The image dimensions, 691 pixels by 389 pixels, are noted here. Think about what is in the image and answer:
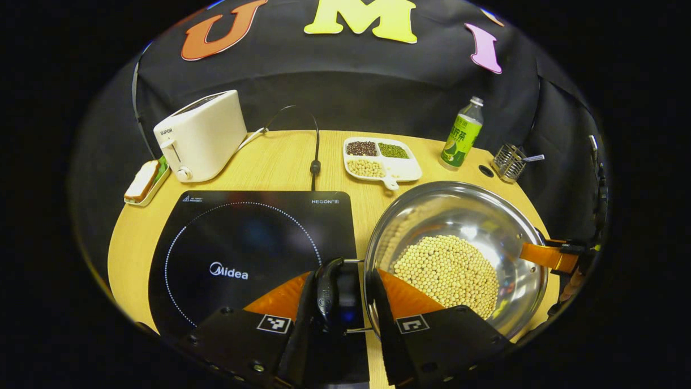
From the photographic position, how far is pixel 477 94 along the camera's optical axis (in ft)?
1.317

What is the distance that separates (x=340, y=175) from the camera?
322mm

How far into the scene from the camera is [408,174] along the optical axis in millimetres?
314

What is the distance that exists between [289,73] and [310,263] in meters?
0.547

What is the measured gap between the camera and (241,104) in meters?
0.437

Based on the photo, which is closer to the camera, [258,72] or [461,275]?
[461,275]

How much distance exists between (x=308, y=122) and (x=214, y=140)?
0.320 metres

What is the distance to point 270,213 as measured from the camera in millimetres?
199

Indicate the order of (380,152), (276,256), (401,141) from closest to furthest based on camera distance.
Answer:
(276,256)
(380,152)
(401,141)

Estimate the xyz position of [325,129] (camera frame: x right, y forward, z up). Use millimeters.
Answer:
(-66, 547, 238)

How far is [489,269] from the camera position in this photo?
0.172 meters

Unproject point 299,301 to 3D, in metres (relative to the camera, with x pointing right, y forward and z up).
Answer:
(-0.030, 0.094, -0.077)

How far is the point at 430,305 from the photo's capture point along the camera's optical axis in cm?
7.9

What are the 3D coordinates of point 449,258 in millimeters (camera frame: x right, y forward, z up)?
(132, 190, -92)

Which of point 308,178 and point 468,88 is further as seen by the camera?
point 468,88

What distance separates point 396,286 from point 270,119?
1.915ft

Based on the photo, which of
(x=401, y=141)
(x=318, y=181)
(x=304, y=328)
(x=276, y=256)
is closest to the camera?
(x=304, y=328)

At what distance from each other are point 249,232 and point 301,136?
334mm

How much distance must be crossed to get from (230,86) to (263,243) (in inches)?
21.84

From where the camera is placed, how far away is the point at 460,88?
15.83 inches

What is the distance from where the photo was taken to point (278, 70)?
1.255 ft

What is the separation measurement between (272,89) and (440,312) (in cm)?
61.9
